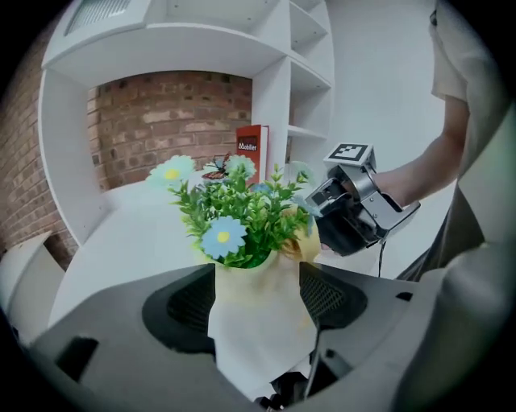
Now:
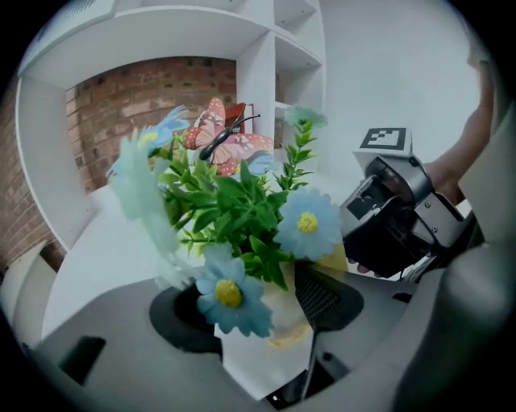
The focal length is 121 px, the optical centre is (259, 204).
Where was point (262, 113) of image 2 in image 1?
[276, 135]
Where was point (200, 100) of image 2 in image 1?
[217, 115]
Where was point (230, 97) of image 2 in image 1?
[245, 114]
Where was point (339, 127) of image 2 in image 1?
hidden
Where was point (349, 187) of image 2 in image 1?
hidden
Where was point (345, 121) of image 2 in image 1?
[349, 142]
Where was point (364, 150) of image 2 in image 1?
moved
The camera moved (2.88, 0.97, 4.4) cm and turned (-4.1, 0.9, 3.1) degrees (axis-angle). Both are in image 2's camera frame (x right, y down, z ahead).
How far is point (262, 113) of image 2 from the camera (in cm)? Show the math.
Match in image 1: (276, 135)
Lens distortion: too large to triangulate
Depth by eye ≈ 33.4 cm
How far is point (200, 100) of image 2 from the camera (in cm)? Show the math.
Match in image 1: (217, 115)
Lens distortion: too large to triangulate
Depth by eye ≈ 40.1 cm
